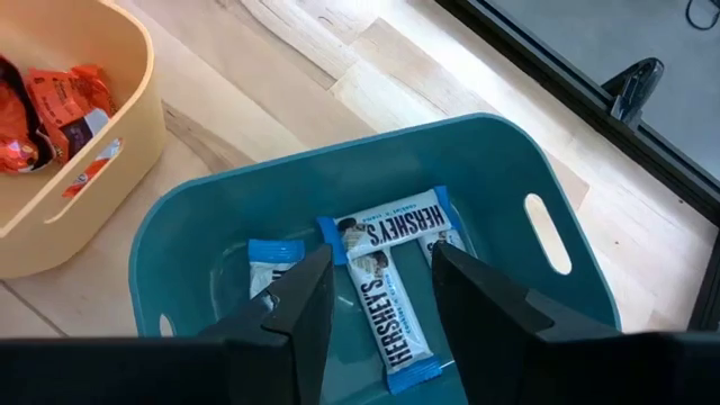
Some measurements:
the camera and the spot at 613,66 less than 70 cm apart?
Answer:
no
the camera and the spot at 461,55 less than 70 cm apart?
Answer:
yes
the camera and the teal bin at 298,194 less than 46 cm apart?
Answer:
yes
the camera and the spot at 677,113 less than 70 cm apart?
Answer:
no
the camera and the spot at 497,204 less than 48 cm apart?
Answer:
yes
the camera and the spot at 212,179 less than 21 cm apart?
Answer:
yes
